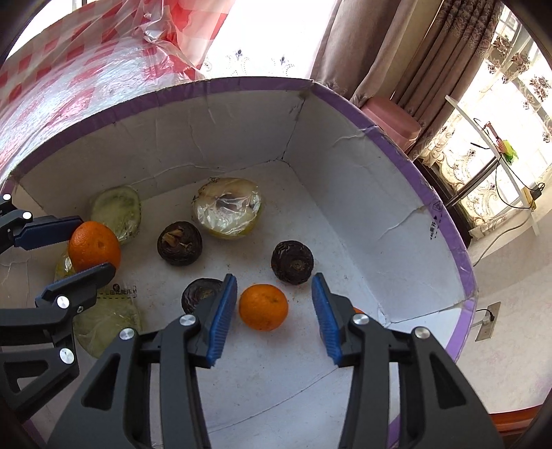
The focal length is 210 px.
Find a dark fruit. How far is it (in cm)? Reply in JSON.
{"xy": [292, 262], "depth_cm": 17.9}
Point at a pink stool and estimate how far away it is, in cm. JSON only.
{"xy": [403, 130], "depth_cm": 72.5}
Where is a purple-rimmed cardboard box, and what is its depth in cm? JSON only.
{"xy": [340, 189], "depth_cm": 20.8}
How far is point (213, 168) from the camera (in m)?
0.222
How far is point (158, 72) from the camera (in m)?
0.138
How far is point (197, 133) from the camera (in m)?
0.172
